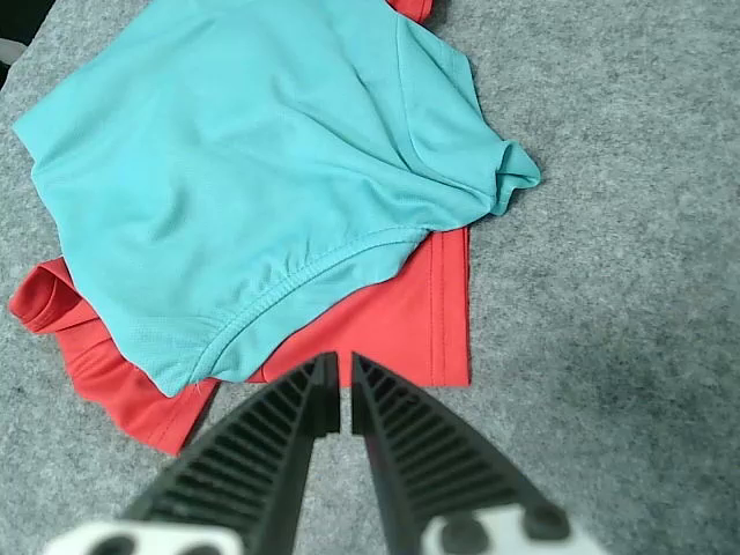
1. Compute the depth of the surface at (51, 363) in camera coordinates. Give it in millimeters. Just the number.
312
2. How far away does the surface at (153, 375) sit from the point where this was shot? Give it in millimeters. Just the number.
247
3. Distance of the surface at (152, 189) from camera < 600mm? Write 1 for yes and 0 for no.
1
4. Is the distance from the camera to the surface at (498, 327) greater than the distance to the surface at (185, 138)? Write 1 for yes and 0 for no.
0
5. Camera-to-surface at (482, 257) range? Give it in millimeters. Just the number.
267
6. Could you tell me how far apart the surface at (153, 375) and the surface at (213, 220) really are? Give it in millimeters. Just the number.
87
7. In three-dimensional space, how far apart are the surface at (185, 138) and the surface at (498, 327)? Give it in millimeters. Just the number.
202
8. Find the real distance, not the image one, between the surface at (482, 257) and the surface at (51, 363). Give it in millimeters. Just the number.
259
